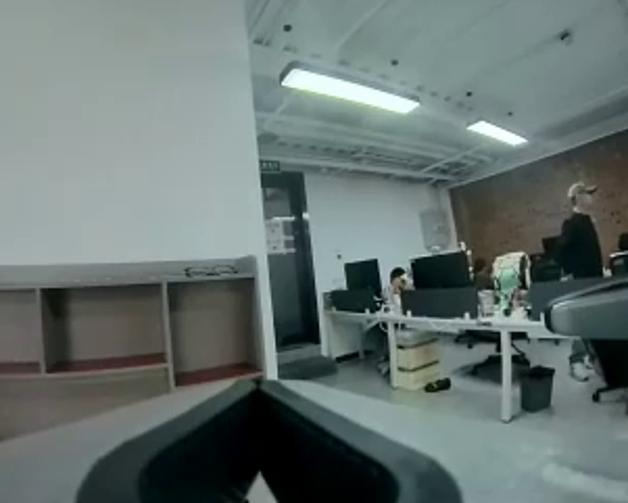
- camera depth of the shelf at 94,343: 69.7 centimetres.
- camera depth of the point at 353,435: 7.0 centimetres.
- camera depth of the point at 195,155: 90.4 centimetres.
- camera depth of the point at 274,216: 374.8 centimetres.
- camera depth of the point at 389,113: 317.8 centimetres.
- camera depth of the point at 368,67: 239.6 centimetres.
